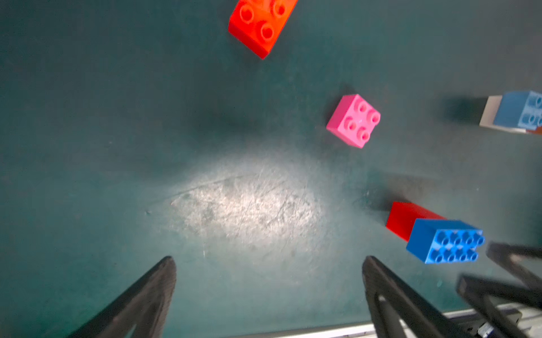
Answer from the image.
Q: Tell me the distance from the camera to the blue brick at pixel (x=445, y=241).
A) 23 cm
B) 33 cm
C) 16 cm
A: C)
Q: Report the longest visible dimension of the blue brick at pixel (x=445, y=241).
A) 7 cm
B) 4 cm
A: A)
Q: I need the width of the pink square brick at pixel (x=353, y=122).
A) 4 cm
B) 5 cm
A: A)
